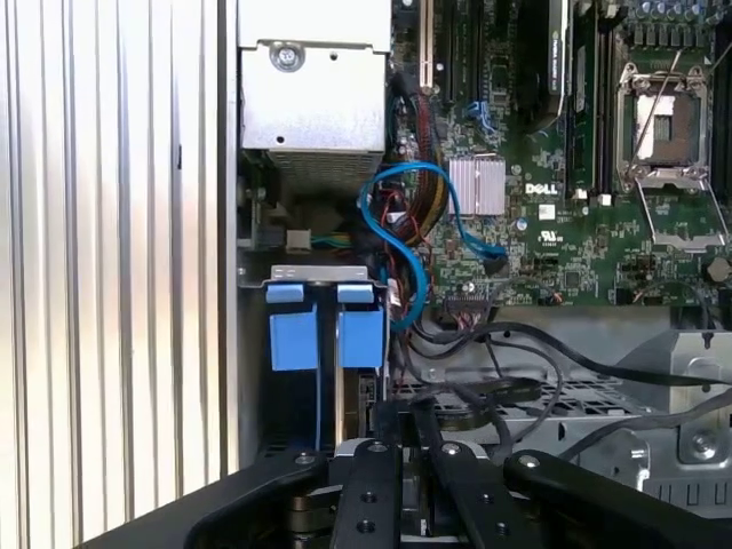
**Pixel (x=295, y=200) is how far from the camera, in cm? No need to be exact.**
32

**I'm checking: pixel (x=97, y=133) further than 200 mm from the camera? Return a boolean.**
True

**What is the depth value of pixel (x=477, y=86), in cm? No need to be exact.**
33

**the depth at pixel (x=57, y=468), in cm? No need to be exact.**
34

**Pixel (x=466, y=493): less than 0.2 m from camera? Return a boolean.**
True

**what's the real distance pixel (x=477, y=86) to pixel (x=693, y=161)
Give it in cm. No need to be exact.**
19

